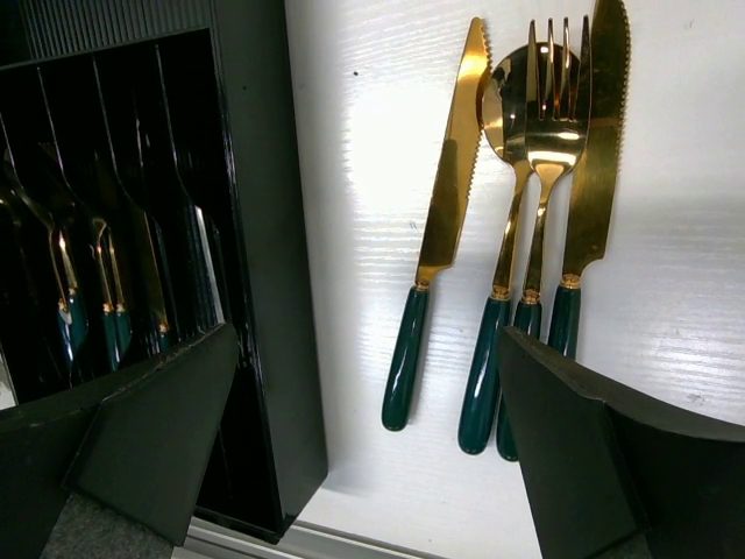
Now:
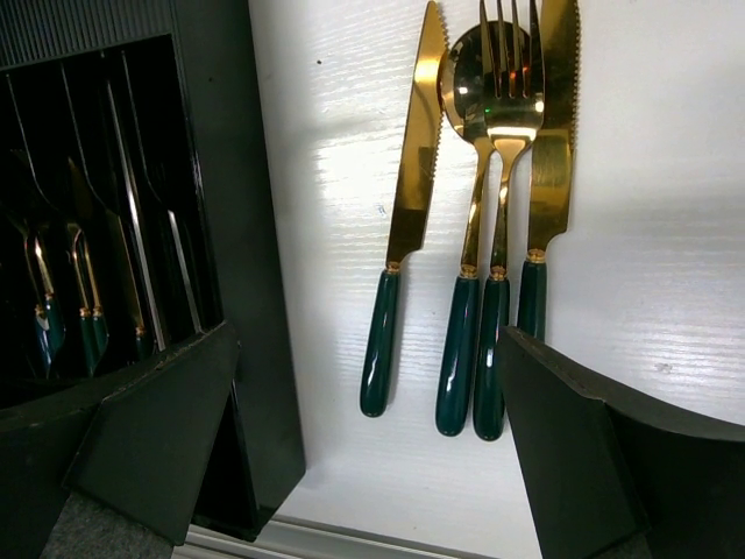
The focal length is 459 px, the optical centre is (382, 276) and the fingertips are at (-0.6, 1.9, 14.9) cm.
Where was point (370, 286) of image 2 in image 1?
[398, 300]
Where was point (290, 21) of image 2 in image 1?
[327, 30]
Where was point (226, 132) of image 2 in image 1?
[260, 137]
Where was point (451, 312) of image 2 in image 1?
[479, 333]
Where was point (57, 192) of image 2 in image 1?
[83, 186]
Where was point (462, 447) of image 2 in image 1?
[483, 465]
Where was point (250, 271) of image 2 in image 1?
[280, 278]
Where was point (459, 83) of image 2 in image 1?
[501, 103]
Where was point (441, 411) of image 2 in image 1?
[464, 429]
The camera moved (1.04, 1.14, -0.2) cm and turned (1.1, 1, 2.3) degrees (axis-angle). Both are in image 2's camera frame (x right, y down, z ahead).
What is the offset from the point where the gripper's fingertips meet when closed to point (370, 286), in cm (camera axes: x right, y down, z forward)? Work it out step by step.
Same point in image 1: (398, 300)
Lens distortion: small
Without the rotation = (398, 300) rotated by (-1.1, -1, -2.3) degrees = (391, 308)
Parallax in y = 308 - 286 = 22 px
Pixels from centre = 308 - 276 = 32 px
Depth = (focal length × move down - pixels from centre × move ahead) / parallax = (459 × 1.14 - 32 × (-0.2)) / 22 = (523.26 - (-6.4)) / 22 = 529.66 / 22 = 24.1 cm
Right of the camera = (x - centre x) × depth / focal length = (370 - 382) × 24.1 / 459 = -0.6 cm
Down from the camera = (y - centre y) × depth / focal length = (286 - 276) × 24.1 / 459 = 0.5 cm
Offset = (right, down, depth) - fingertips = (-0.6, 0.5, 24.1) - (-0.6, 1.9, 14.9) = (0.0, -1.4, 9.2) cm
Is that point where the fingertips would close? no
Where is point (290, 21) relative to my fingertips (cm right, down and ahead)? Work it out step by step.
Same point in image 1: (327, 30)
Lens distortion: small
Without the rotation = (327, 30) rotated by (-1.1, -1, -2.3) degrees = (310, 43)
Parallax in y = 43 - 21 = 22 px
Pixels from centre = 43 - 276 = -233 px
Depth = (focal length × move down - pixels from centre × move ahead) / parallax = (459 × 1.14 - (-233) × (-0.2)) / 22 = (523.26 - 46.6) / 22 = 476.66 / 22 = 21.7 cm
Right of the camera = (x - centre x) × depth / focal length = (290 - 382) × 21.7 / 459 = -4.3 cm
Down from the camera = (y - centre y) × depth / focal length = (21 - 276) × 21.7 / 459 = -12.1 cm
Offset = (right, down, depth) - fingertips = (-4.3, -12.1, 21.7) - (-0.6, 1.9, 14.9) = (-3.7, -14.0, 6.8) cm
Is that point where the fingertips would close? no
